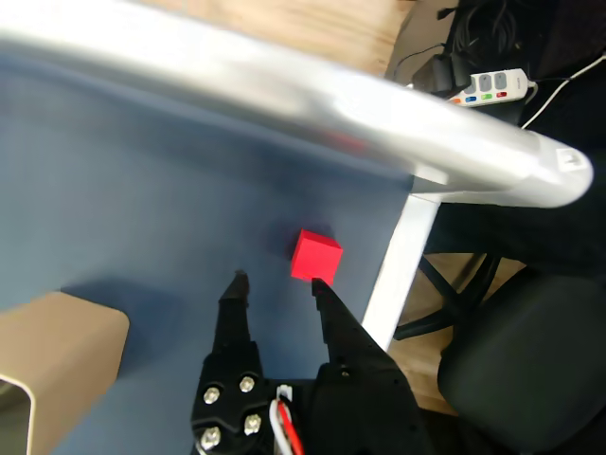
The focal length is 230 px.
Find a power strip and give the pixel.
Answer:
(484,85)

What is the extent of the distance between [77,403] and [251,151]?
214mm

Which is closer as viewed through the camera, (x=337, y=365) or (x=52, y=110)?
(x=337, y=365)

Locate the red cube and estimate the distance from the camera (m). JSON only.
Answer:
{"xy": [316, 257], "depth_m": 0.165}

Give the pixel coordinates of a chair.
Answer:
[530,371]

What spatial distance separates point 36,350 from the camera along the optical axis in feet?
0.43

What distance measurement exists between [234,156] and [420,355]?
40.52 inches

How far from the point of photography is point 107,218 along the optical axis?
19.0 centimetres

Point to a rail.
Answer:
(284, 94)

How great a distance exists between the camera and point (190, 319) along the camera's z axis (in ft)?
0.67

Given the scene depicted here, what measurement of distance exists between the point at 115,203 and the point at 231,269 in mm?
108

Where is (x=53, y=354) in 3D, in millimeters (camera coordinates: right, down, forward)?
(-141, 73, 132)

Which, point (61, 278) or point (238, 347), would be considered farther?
point (61, 278)

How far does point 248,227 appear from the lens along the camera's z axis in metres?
0.20

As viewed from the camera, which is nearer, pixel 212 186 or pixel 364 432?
pixel 364 432

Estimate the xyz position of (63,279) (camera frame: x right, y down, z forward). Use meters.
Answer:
(-0.191, 0.043, 0.190)

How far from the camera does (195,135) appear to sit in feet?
0.61

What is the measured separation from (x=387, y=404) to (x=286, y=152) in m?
0.17

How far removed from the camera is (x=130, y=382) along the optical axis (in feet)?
0.67

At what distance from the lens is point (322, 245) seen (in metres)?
0.17

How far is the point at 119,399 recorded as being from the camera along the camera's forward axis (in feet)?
0.68
